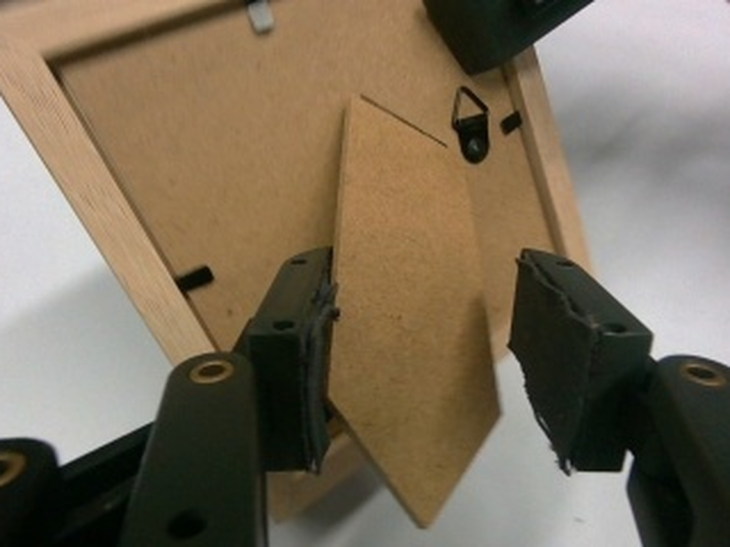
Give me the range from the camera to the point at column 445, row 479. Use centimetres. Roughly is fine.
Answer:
About 9 centimetres
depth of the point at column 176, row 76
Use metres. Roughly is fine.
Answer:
About 0.11 metres
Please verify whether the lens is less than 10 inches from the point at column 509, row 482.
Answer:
Yes
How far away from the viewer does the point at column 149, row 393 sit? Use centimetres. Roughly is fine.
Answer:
About 16 centimetres
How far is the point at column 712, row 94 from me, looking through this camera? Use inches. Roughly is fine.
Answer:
About 10 inches
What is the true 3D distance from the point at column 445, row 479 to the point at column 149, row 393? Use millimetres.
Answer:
About 110 millimetres
